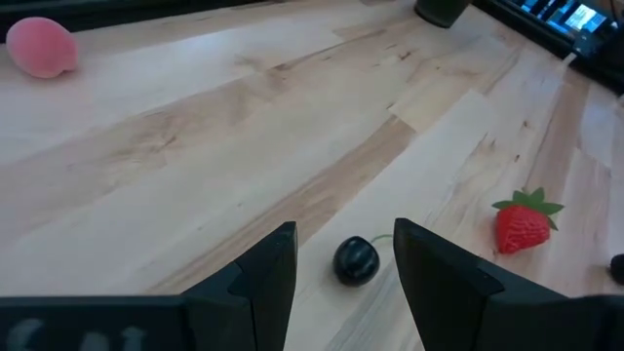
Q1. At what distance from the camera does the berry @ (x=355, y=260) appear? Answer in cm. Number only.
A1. 16.6

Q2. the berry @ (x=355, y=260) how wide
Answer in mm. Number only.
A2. 25

